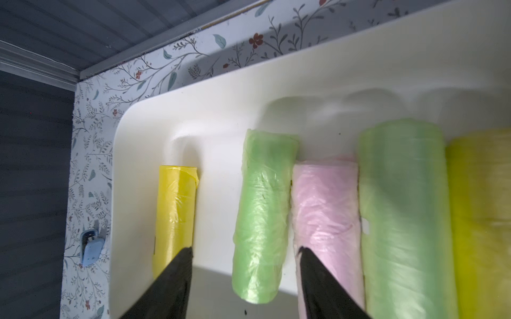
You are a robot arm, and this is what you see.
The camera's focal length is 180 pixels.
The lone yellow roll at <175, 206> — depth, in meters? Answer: Maybe 0.211 m.
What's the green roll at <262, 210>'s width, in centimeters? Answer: About 4.7 cm.
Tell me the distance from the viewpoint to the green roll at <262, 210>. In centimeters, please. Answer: Around 14.9 cm.
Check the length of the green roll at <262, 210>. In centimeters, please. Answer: Best guess, 13.6 cm.
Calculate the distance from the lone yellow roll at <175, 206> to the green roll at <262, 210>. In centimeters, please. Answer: About 11.6 cm apart.
